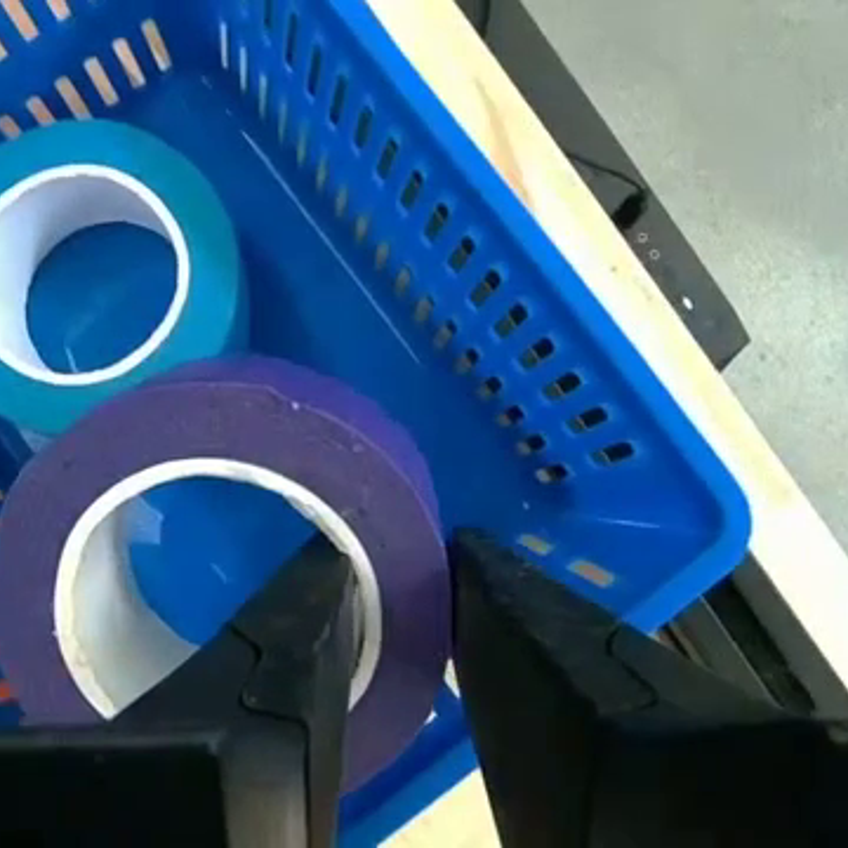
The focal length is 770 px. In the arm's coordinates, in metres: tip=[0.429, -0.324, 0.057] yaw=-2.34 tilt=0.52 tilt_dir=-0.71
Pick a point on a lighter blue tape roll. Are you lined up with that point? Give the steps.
Lighter blue tape roll: at (81, 175)
Going straight down, the gripper lands at: (407, 554)
Offset right in the image: about -0.060 m
Offset up in the image: about 0.071 m
Image right, in the arm's axes = (cos(yaw), sin(yaw)) = (cos(-2.34), sin(-2.34)) = (-0.696, -0.718)
Image up, in the arm's axes = (-sin(yaw), cos(yaw)) = (0.718, -0.696)
Move = offset right * image right + offset up * image up = -0.060 * (-0.696, -0.718) + 0.071 * (0.718, -0.696) = (0.093, -0.006) m
Target = tip + move = (0.429, -0.324) + (0.093, -0.006) = (0.522, -0.330) m
Length of the move = sqrt(0.093^2 + (-0.006)^2) = 0.093 m
Lined up (within 0.02 m)? 0.093 >= 0.02, so no
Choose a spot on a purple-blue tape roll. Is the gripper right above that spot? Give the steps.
Purple-blue tape roll: at (243, 413)
Going straight down, the gripper lands at: (407, 554)
Offset right in the image: about -0.021 m
Offset up in the image: about 0.017 m
Image right, in the arm's axes = (cos(yaw), sin(yaw)) = (cos(-2.34), sin(-2.34)) = (-0.696, -0.718)
Image up, in the arm's axes = (-sin(yaw), cos(yaw)) = (0.718, -0.696)
Move = offset right * image right + offset up * image up = -0.021 * (-0.696, -0.718) + 0.017 * (0.718, -0.696) = (0.027, 0.003) m
Target = tip + move = (0.429, -0.324) + (0.027, 0.003) = (0.456, -0.321) m
Length of the move = sqrt(0.027^2 + 0.003^2) = 0.027 m
Lined up (within 0.02 m)? 0.027 >= 0.02, so no
